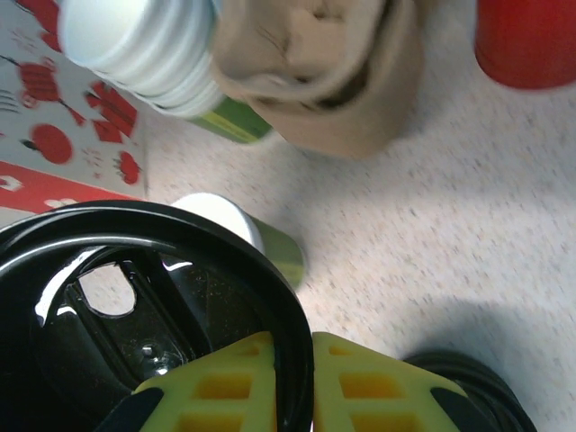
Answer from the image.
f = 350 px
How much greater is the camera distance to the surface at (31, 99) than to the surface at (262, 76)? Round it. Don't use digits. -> eleven centimetres
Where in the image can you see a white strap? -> not found
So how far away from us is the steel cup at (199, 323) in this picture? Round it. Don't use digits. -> no steel cup visible
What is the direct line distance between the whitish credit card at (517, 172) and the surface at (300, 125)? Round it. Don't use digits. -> not in view
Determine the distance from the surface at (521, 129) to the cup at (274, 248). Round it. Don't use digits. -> twenty centimetres
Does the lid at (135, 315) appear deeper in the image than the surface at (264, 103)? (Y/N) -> N
